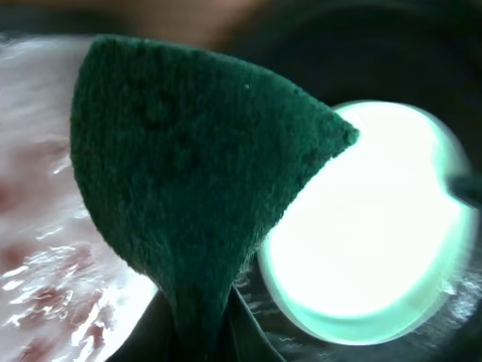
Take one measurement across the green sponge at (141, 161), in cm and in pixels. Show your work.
True span ≈ 5.7 cm
Endpoints: (71, 116), (262, 238)
Span in the image = √((262 - 71)² + (238 - 116)²) = 227 px
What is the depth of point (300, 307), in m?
0.258
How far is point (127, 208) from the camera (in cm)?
7.9
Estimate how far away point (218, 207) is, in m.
0.073
